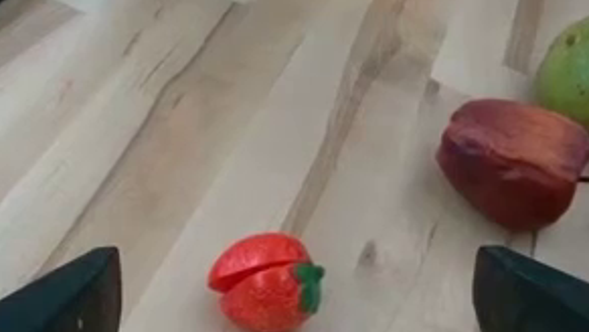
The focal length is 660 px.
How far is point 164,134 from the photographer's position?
37.2 centimetres

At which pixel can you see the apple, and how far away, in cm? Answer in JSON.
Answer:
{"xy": [515, 164], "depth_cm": 34.4}

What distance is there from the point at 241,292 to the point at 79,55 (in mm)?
197

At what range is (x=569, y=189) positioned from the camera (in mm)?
342

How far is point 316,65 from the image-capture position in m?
0.435

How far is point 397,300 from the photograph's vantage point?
0.336 metres

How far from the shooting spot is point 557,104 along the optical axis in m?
0.423

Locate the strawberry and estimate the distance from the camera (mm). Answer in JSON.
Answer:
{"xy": [262, 284], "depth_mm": 285}

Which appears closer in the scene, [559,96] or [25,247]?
[25,247]

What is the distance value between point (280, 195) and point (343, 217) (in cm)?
3.6

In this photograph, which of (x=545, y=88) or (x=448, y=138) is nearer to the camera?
(x=448, y=138)

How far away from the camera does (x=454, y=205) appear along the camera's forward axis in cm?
38.3

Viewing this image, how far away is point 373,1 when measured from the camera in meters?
0.492

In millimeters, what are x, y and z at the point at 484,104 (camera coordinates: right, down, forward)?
(104, -34, 371)

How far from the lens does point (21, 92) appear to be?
1.208 ft

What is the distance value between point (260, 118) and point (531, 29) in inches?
9.59

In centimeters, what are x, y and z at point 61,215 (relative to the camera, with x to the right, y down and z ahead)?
(-11.8, 2.5, 32.4)

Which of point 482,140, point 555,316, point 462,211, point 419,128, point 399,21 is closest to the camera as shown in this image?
point 555,316
